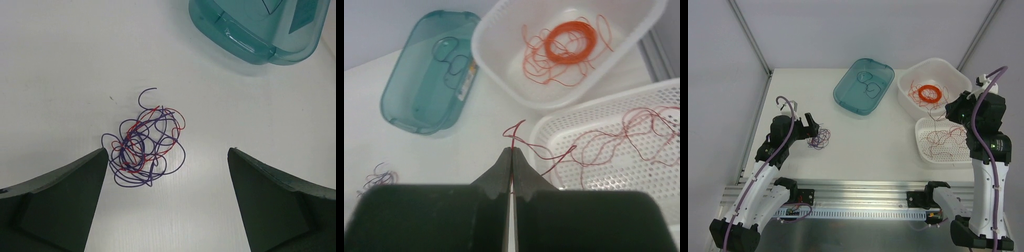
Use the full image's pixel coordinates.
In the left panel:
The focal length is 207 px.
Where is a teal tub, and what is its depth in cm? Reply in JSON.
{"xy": [262, 31], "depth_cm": 42.5}
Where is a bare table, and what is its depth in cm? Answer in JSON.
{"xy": [52, 63], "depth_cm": 29.6}
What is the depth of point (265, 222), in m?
0.09
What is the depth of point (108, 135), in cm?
30.3
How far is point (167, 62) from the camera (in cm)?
35.1
